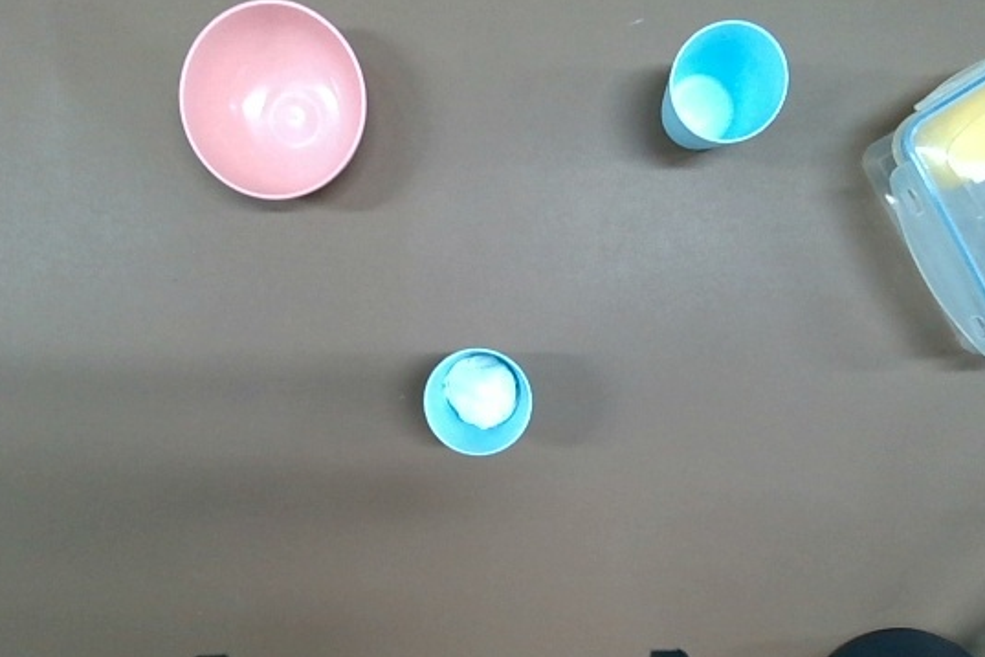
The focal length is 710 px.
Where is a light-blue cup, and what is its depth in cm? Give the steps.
Pixel: (729, 74)
Endpoints: (725, 21), (725, 144)
Span in the image = 144 - 21 = 123 px
True span ≈ 8.7 cm
Depth = focal length * true span / span in the image = 710 * 8.7 / 123 = 50.2 cm
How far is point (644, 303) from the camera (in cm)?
56.2
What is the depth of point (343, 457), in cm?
59.4
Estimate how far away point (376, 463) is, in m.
0.594
